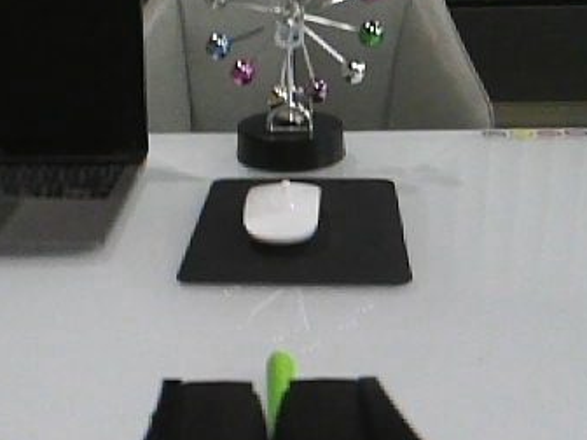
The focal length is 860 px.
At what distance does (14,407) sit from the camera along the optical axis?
461mm

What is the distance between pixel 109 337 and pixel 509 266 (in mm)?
282

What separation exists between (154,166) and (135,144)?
0.030 m

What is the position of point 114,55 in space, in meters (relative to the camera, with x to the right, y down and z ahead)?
(-0.169, -0.156, 0.804)

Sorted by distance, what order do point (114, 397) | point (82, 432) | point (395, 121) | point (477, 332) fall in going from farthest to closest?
point (395, 121) → point (477, 332) → point (114, 397) → point (82, 432)

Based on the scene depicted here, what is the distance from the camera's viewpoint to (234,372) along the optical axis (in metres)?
0.490

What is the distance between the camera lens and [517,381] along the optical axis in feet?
1.579

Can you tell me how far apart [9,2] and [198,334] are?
432 mm

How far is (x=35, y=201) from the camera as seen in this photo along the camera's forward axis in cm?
71.3

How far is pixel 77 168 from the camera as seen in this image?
0.784 m

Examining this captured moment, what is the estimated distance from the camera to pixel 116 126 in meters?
0.820

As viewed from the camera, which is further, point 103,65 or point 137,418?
point 103,65

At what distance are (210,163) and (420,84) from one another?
295mm

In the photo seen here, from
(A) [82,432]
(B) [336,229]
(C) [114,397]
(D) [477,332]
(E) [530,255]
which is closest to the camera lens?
(A) [82,432]

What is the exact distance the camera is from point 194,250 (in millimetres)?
638

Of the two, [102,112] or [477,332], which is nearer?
[477,332]

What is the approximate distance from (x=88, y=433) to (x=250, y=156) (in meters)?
0.417

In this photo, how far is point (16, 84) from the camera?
81.2cm

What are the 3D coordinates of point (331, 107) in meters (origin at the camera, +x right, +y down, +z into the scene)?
(0.046, -0.137, 1.047)

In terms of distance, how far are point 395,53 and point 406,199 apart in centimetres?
33.5

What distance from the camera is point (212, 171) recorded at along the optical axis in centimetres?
80.7

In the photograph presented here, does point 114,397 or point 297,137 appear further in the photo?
point 297,137

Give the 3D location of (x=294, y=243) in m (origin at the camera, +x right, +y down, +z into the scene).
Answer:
(0.001, 0.017, 0.635)
